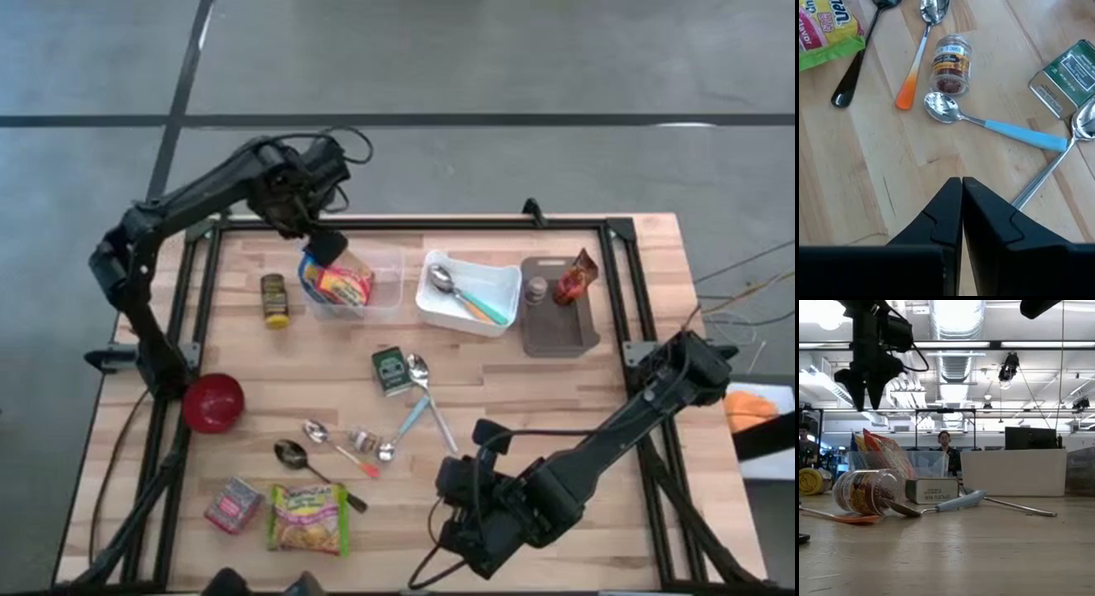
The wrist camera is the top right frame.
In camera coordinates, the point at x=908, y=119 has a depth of 274mm.
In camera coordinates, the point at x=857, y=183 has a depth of 245mm.
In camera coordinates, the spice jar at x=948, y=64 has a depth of 257mm.
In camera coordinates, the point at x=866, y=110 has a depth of 270mm.
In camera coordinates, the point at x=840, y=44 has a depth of 244mm.
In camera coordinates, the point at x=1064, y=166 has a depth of 288mm.
